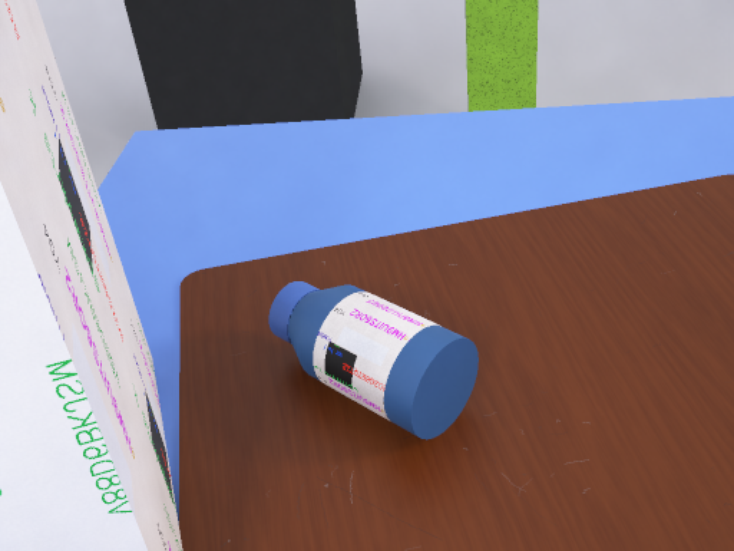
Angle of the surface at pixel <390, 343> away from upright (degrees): 67
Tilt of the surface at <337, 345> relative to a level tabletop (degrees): 50
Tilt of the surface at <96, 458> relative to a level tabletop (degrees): 90
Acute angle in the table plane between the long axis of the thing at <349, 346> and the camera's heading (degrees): 44
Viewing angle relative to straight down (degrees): 54
